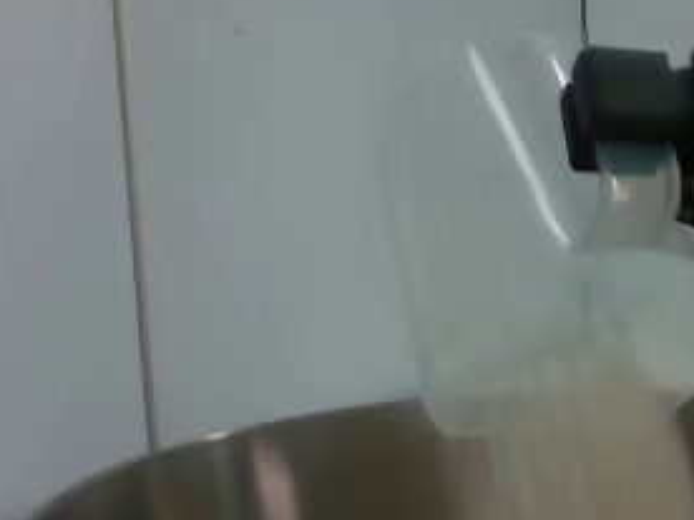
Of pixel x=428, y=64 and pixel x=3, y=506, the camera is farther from pixel x=428, y=64.
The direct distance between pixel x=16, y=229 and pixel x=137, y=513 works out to 12 inches.
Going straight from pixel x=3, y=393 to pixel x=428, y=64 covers 13 inches.
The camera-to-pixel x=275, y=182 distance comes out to 30 inches.
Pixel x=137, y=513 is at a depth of 14 inches.
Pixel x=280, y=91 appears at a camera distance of 30 inches.
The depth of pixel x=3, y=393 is 25 inches.
